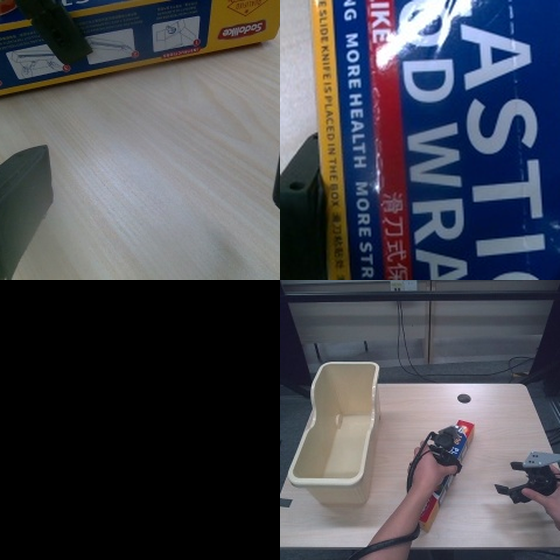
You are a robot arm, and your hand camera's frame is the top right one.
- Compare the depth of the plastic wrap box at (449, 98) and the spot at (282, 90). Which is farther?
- The spot at (282, 90).
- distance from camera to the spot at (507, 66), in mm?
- 78 mm.
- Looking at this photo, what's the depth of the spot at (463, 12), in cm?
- 7.7 cm.
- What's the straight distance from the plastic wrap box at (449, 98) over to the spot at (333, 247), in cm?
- 4.0 cm.
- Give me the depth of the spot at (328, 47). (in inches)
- 3.0 in.
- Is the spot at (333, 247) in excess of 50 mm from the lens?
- Yes.
